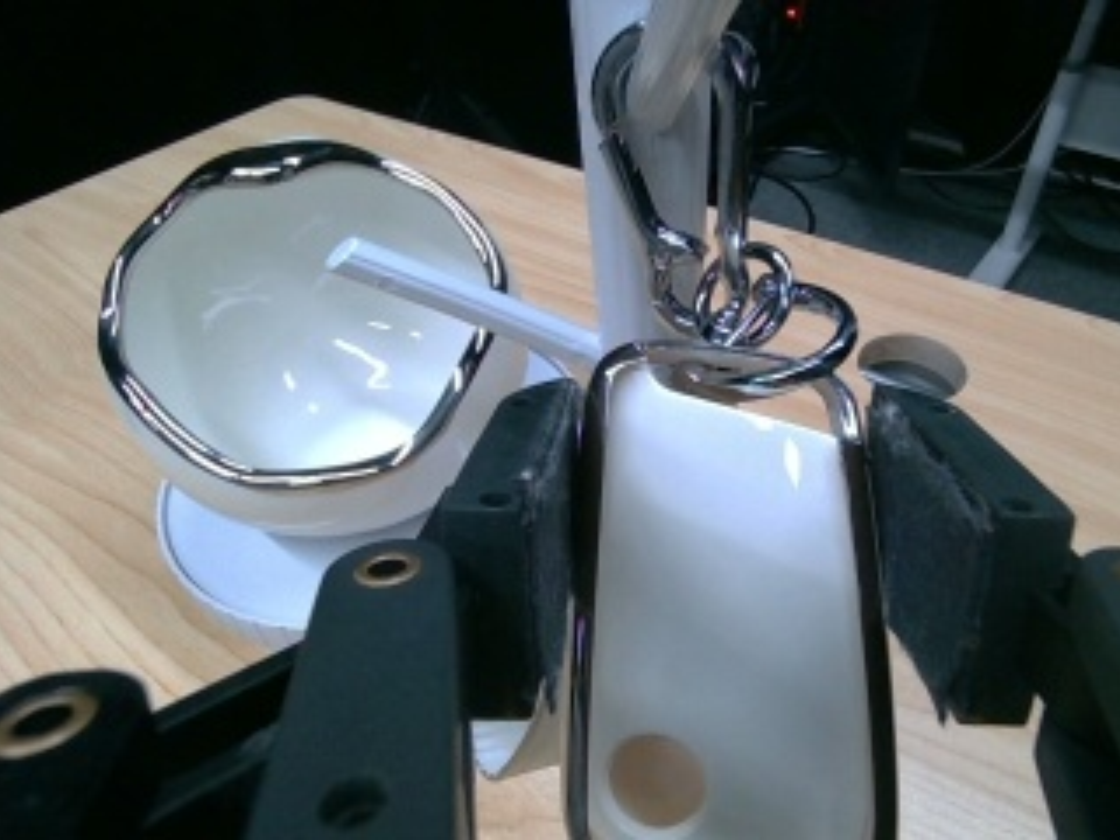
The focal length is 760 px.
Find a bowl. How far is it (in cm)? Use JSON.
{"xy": [309, 393], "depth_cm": 29.2}
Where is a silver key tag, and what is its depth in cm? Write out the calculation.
Location: (729, 694)
Edges: (575, 591), (876, 591)
Size in the image = 876 − 575 = 301 px
True size ≈ 3.2 cm
Depth = focal length × true size ÷ size in the image = 760 × 3.2 ÷ 301 = 8.1 cm
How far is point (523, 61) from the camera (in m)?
1.474
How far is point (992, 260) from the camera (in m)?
1.523
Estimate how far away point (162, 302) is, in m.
0.248
